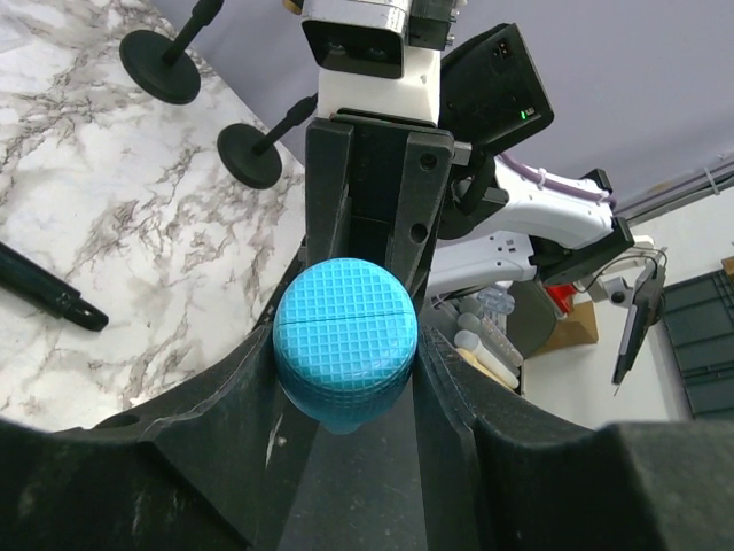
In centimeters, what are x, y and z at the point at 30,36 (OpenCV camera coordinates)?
(-38.9, -28.0, 51.0)

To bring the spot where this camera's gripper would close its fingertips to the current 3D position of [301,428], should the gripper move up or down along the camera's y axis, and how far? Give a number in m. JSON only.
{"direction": "down", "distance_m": 0.176}

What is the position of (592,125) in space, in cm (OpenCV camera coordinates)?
(33.9, -23.6, 67.8)

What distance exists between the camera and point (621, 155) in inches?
27.49

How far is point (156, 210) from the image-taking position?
0.550m

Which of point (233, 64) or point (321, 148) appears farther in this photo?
point (233, 64)

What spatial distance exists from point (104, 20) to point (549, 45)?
0.607 m

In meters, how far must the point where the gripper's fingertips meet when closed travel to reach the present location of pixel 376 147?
0.104

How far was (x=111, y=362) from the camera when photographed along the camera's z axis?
0.450 m

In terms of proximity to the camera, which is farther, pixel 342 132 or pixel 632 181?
pixel 632 181

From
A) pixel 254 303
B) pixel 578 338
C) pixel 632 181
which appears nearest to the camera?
pixel 254 303

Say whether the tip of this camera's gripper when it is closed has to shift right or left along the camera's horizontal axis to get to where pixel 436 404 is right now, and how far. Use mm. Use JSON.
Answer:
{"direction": "right", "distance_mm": 20}

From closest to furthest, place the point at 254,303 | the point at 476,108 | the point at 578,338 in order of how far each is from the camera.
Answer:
the point at 476,108, the point at 254,303, the point at 578,338

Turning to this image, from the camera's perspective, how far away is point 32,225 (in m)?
0.441

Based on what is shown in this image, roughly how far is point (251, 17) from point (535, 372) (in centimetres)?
260.9

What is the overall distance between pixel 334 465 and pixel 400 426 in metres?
0.161

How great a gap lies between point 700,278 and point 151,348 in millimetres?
2567

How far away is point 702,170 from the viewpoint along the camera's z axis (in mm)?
661

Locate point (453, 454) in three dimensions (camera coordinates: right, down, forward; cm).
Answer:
(1.5, 3.0, 7.8)

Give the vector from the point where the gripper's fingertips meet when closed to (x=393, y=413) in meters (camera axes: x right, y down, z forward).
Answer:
(0.045, 0.197, 0.581)

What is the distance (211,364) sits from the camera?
1.742 ft

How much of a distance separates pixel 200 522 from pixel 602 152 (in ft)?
2.557

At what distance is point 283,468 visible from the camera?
0.550m

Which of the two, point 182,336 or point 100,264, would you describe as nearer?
point 100,264

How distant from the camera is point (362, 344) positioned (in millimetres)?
122

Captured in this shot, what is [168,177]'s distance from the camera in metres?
0.578

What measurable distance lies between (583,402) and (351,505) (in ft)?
7.388
